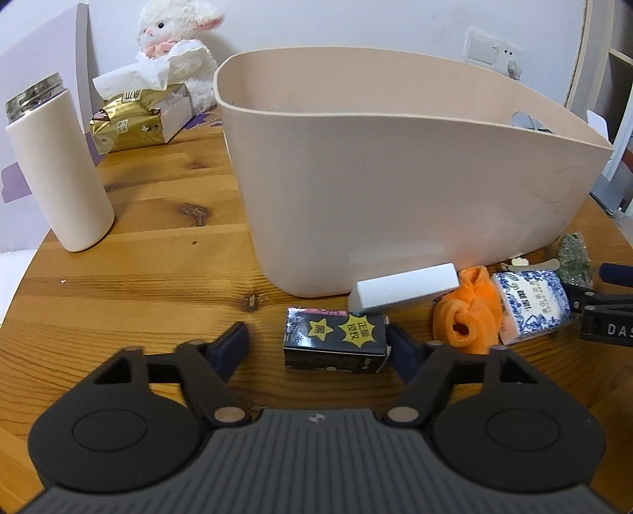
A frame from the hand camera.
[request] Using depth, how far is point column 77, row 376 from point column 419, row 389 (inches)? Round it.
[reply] 8 inches
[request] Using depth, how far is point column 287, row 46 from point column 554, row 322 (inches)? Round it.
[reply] 23 inches
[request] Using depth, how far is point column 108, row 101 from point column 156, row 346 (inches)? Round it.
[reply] 16 inches
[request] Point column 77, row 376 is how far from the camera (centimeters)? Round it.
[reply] 13 centimeters
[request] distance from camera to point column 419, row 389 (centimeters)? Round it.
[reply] 7 centimeters
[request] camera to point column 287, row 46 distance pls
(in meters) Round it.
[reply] 0.46 meters
